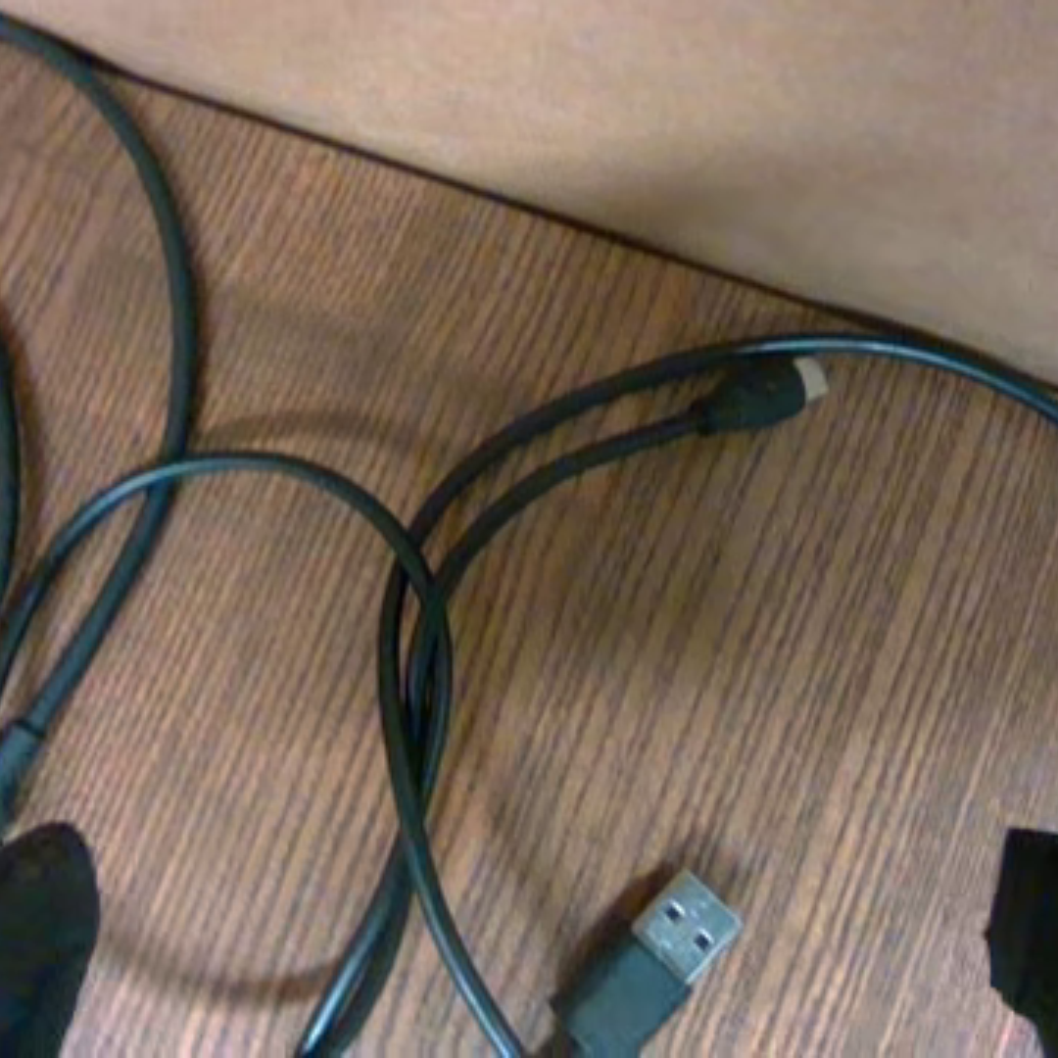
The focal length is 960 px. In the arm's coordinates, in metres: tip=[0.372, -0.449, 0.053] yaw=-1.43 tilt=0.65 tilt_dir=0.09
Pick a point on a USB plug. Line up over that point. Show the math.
USB plug: pixel (656, 956)
Going straight down, the gripper lands at: (544, 826)
Gap right in the image ≈ 0.018 m
Gap up in the image ≈ -0.019 m
Image right, in the arm's axes = (cos(yaw), sin(yaw)) = (cos(-1.43), sin(-1.43)) = (0.140, -0.990)
Image up, in the arm's axes = (-sin(yaw), cos(yaw)) = (0.990, 0.140)
Move = gap right × image right + gap up × image up = 0.018 × (0.140, -0.990) + (-0.019) × (0.990, 0.140) = (-0.016, -0.020) m
Target = tip + move = (0.372, -0.449) + (-0.016, -0.020) = (0.356, -0.469) m
Length of the move = √((-0.016)² + (-0.020)²) = 0.026 m
Lined up before moving (within 0.02 m)? 0.026 ≥ 0.02, so no
